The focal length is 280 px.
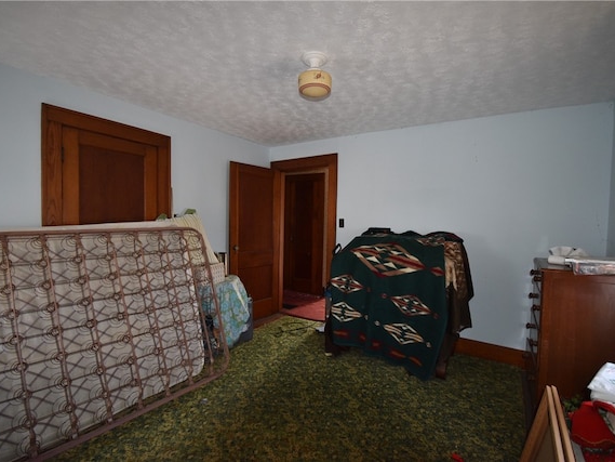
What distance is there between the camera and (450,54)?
1679 mm

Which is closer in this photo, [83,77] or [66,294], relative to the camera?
[66,294]

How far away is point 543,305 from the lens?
5.38 feet

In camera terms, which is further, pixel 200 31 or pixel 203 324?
pixel 203 324

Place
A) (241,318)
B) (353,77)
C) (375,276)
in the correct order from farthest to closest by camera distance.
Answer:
(241,318)
(375,276)
(353,77)

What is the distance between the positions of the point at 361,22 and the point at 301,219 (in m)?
3.98

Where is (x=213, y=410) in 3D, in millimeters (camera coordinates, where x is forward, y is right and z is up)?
(1955, -636, -1221)

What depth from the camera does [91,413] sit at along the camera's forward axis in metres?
1.70

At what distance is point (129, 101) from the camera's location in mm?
2553

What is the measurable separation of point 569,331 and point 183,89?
3075 mm

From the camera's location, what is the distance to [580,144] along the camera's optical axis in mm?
2302

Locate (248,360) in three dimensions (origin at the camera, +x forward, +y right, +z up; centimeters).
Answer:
(262, -54, -119)

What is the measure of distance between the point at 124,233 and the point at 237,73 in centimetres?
138

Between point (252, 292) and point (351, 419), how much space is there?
211 cm

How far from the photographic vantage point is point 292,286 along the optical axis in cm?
534

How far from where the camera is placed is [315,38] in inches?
61.0

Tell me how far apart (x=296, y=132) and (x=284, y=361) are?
8.10 ft

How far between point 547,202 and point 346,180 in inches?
77.6

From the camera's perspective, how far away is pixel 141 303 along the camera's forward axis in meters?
2.04

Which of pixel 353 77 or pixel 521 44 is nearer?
pixel 521 44

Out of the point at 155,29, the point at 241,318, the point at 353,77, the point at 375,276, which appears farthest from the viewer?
the point at 241,318

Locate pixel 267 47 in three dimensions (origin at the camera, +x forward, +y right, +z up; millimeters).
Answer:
(1644, -227, 1057)

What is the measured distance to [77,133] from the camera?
2.30 m
